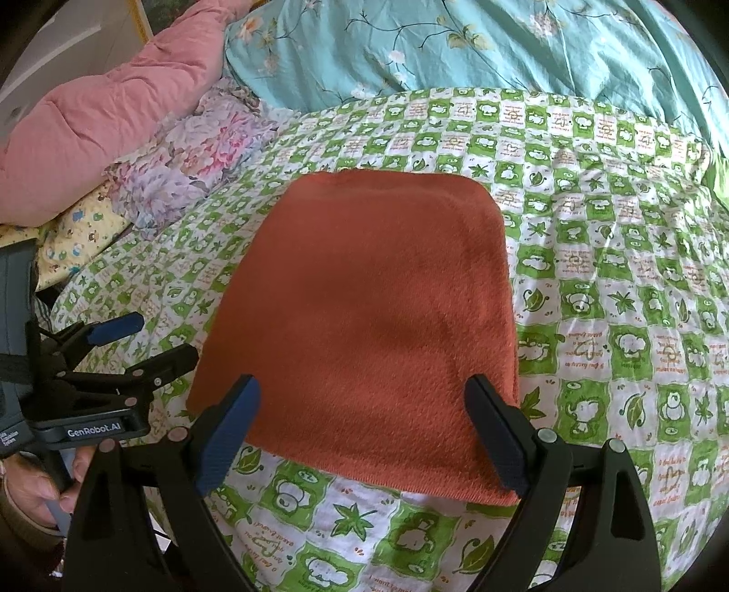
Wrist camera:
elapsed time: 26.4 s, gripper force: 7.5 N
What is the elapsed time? The elapsed time is 26.4 s.
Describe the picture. A reddish-orange cloth lies flat on a green and white patterned sheet, with colourful bedding behind it and a black gripper in front.
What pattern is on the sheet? It has a checked pattern of squares with cartoon animals, leaves and lettering.
What is the Euclidean distance between the floral pillow at (195, 155) and the spot at pixel (244, 152)? roughly 4.4 in
Tell which is farther away: the spot at pixel (419, 278) or the floral pillow at (195, 155). That's the floral pillow at (195, 155).
For this photo, is the spot at pixel (459, 492) or the spot at pixel (281, 304) closer to the camera? That would be the spot at pixel (459, 492).
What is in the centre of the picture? A reddish-orange cloth
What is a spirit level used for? A spirit level is used to check whether a surface is level or upright.
